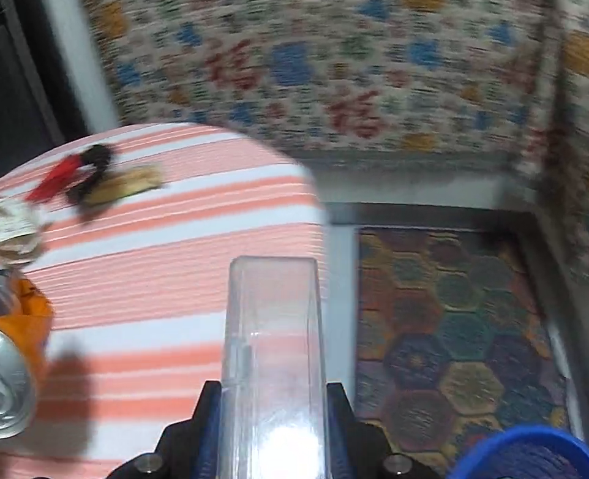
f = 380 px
- excess range of the surface at x=327, y=448 relative to the surface at x=377, y=473: 2.3 centimeters
- excess range of the surface at x=390, y=192 relative to the surface at x=239, y=437: 83.4 centimeters
- excess range of the surface at x=556, y=476 relative to the surface at x=275, y=266: 21.9 centimeters
